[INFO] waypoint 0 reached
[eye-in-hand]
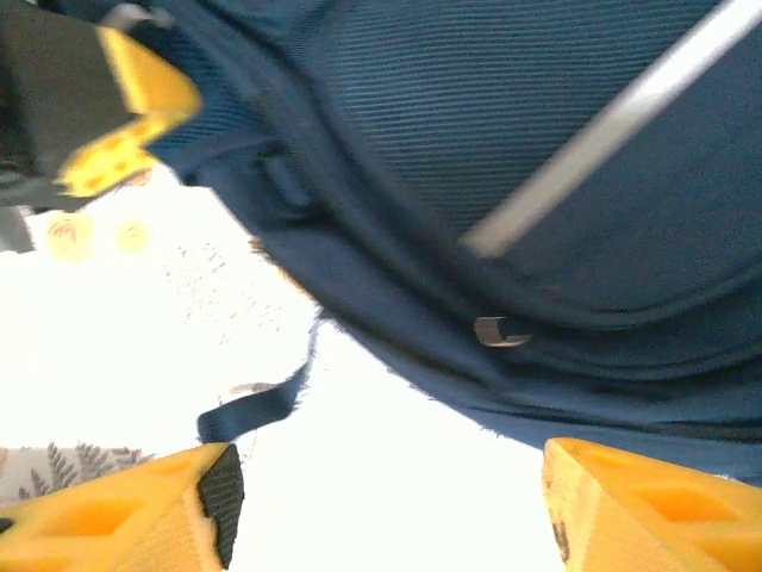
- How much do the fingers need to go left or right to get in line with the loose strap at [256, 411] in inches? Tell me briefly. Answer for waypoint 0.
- For the loose strap at [256, 411]: 2.5 inches left.
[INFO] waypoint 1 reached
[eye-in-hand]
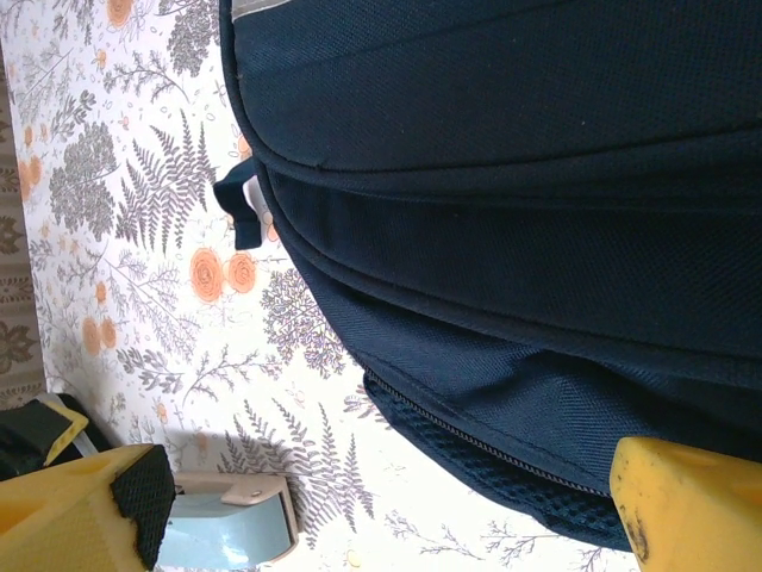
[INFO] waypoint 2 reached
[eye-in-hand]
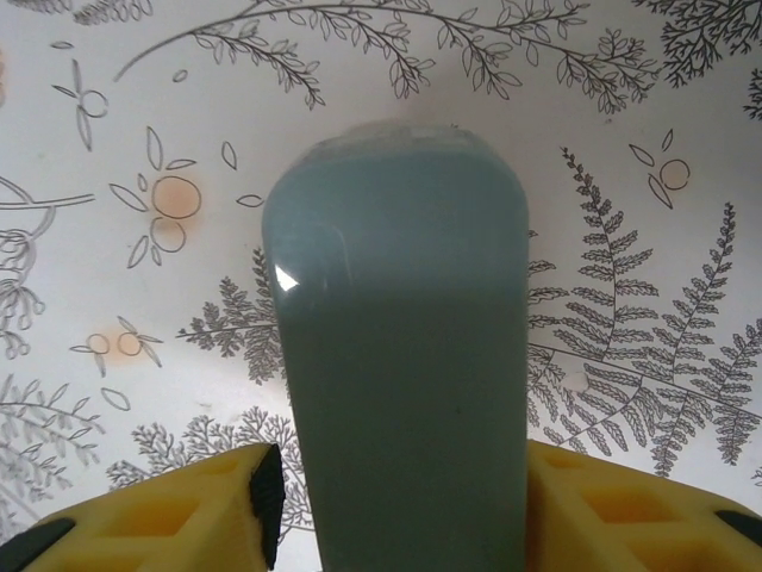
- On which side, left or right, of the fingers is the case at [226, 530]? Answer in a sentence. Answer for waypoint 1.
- That's left.
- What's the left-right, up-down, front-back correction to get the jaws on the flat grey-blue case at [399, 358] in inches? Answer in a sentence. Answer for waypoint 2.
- You'd move 0.0 inches right, 1.4 inches up and 0.7 inches back.
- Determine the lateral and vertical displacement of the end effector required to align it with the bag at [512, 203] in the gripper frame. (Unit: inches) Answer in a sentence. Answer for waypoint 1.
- Slide 1.1 inches right and 1.8 inches up.
